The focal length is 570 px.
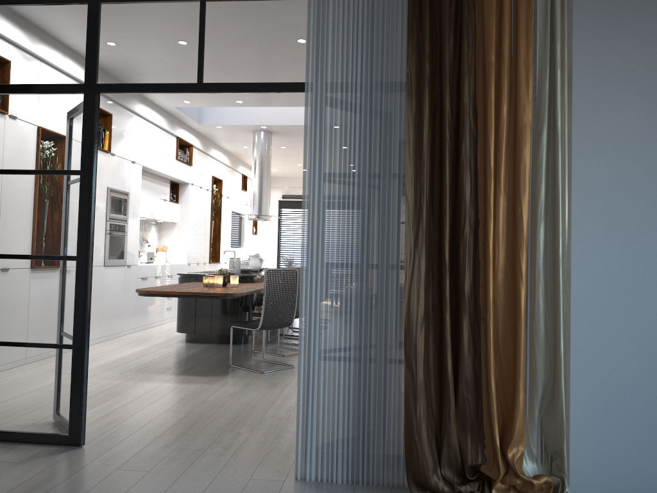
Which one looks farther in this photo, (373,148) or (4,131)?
(4,131)

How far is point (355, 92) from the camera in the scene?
9.88 ft

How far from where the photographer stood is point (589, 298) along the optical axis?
286 cm

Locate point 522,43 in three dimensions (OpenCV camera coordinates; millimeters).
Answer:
(977, -944, 2864)

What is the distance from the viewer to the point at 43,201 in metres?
3.43

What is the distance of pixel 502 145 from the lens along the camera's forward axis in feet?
9.33

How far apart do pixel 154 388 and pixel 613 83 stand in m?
4.05

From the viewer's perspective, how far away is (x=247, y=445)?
3431mm

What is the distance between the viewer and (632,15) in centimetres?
290

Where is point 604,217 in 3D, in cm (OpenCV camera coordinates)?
(139, -7, 287)

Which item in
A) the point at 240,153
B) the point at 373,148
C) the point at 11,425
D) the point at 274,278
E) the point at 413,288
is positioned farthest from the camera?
the point at 240,153

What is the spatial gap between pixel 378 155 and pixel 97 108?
5.69ft

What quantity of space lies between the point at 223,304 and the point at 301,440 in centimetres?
433

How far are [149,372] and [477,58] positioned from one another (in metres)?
4.16

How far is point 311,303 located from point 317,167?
72cm

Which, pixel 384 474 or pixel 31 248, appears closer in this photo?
pixel 384 474

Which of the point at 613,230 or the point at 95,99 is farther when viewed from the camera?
the point at 95,99

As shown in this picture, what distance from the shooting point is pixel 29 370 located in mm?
3390

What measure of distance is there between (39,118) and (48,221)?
63 cm

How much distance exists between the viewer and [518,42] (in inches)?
113

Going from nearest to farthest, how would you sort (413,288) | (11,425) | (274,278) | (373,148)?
(413,288)
(373,148)
(11,425)
(274,278)

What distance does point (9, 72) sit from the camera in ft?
11.5

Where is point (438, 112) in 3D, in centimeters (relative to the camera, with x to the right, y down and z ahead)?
(56, -60, 288)
